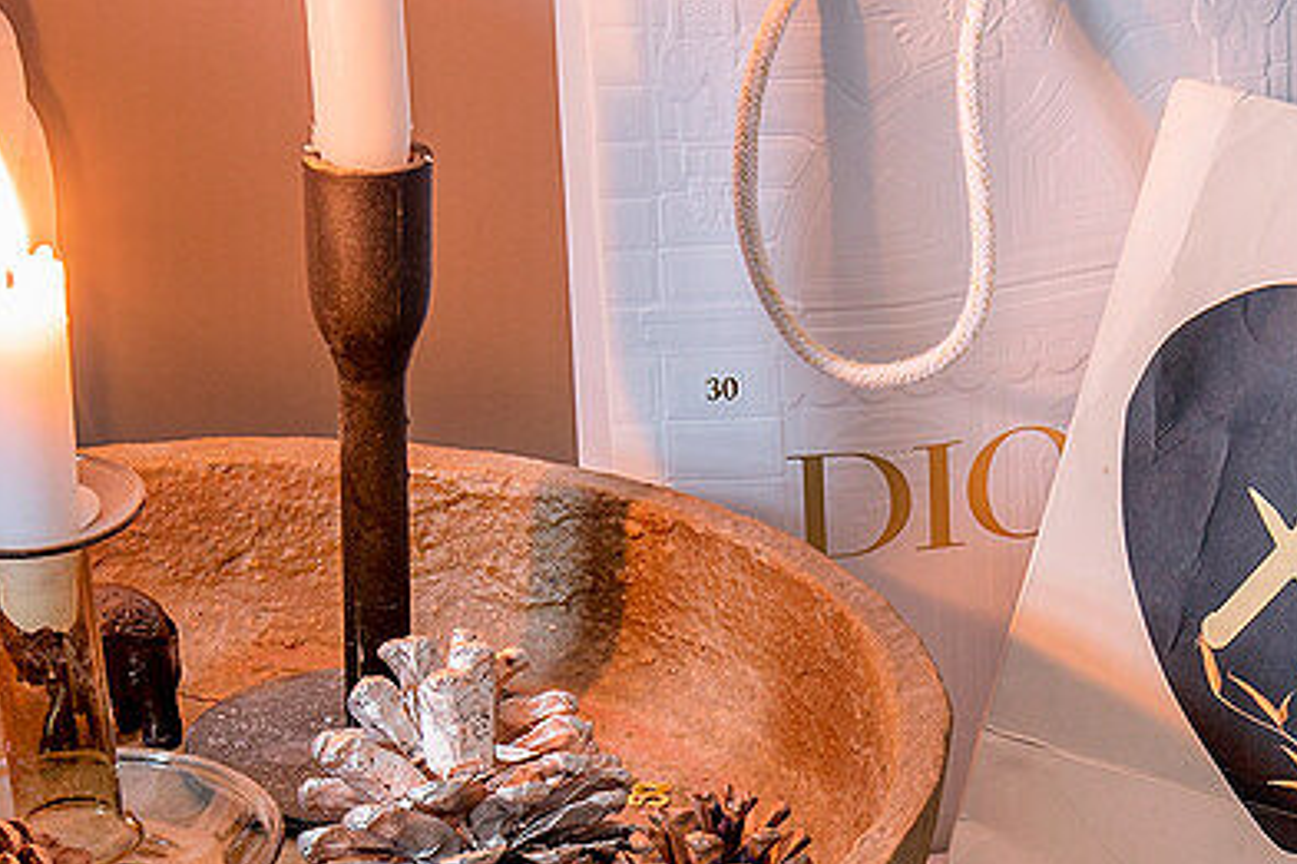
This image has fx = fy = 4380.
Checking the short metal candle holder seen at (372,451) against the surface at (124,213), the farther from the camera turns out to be the surface at (124,213).
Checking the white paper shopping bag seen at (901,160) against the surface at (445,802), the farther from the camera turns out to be the white paper shopping bag seen at (901,160).
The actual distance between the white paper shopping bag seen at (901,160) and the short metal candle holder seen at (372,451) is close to 15.2 cm.
